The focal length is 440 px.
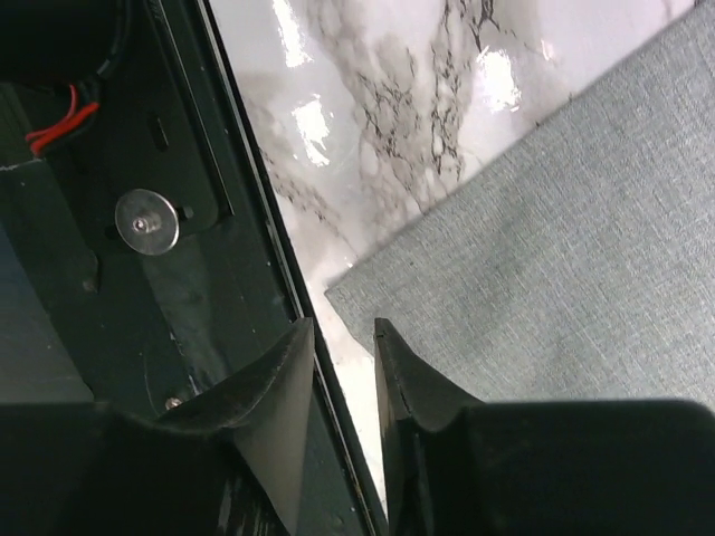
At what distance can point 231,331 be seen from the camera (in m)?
0.214

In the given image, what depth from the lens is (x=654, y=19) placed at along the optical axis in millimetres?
154

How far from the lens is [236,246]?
0.659 feet

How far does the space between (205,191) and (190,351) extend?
0.083 meters

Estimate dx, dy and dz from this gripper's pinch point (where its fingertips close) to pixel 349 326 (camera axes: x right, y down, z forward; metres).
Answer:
(0.001, 0.007, 0.059)

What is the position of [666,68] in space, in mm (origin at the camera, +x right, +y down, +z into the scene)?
(112, -74, 159)

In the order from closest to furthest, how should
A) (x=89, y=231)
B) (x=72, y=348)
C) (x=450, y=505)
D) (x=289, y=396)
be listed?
(x=450, y=505)
(x=289, y=396)
(x=89, y=231)
(x=72, y=348)

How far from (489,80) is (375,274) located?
0.299 feet

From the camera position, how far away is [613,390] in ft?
0.664

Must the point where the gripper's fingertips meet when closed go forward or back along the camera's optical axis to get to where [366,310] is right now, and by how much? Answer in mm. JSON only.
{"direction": "forward", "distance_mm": 55}

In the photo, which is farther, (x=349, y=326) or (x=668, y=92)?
(x=349, y=326)

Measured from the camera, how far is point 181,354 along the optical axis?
0.221m

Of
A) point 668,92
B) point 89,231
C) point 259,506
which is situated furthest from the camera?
point 89,231

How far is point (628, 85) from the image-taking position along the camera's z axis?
162 mm

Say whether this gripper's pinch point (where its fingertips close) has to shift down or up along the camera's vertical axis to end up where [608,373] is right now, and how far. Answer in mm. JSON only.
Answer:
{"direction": "down", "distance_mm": 28}

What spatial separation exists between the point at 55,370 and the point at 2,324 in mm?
35

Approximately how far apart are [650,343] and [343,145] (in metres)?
0.160

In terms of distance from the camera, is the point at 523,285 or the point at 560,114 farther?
the point at 523,285

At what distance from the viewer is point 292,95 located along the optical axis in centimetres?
17.7

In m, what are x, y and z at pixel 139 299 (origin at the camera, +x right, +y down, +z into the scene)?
(-0.109, 0.014, 0.214)

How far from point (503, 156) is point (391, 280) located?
2.76 inches

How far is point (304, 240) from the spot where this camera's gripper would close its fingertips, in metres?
0.061

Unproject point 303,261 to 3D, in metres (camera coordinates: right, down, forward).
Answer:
(-0.026, -0.004, 0.200)

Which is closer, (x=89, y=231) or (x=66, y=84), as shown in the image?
(x=66, y=84)

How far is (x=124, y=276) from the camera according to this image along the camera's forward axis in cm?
21.1

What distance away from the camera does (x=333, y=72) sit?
172 millimetres

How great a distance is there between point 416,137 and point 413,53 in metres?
0.031
